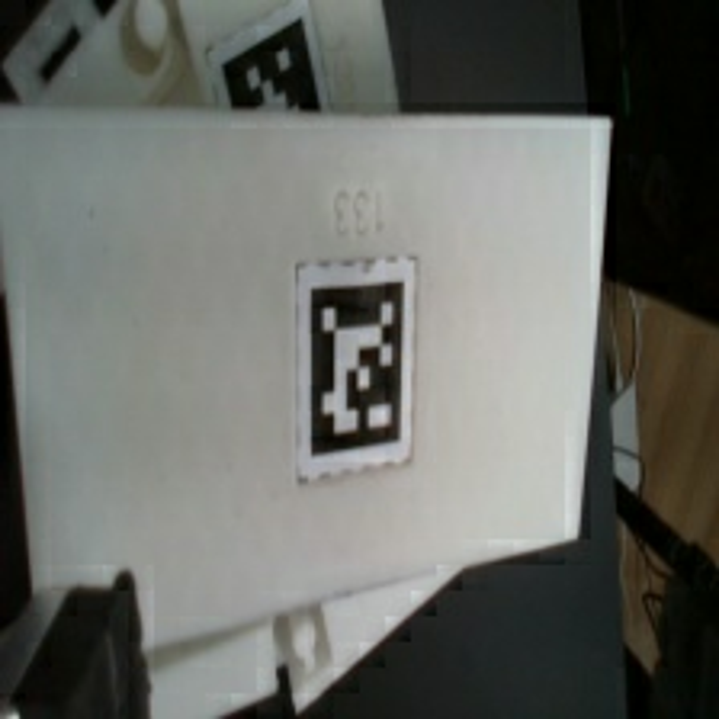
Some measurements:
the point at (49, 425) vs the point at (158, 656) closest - the point at (49, 425)
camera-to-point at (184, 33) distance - 11.2 centimetres
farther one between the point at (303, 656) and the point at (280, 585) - the point at (303, 656)
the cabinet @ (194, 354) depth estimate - 9.0 centimetres
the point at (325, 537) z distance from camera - 10.3 centimetres
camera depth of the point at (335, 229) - 9.6 centimetres
